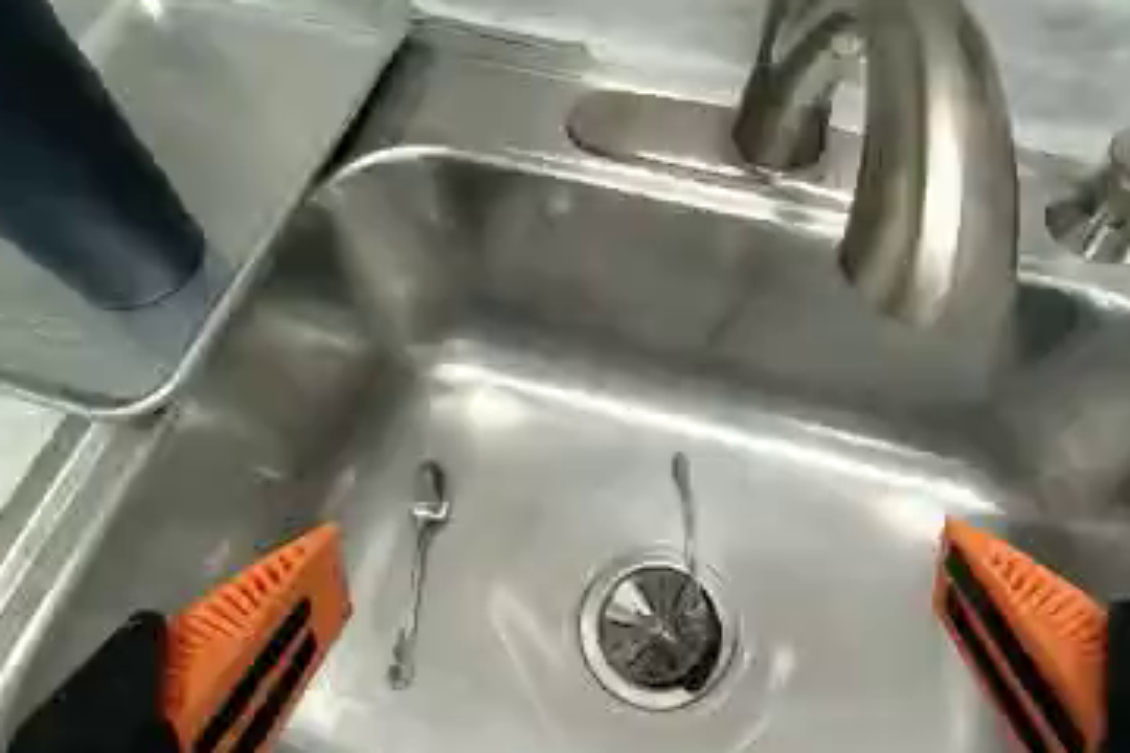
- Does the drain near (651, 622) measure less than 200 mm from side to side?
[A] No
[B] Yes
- [B]
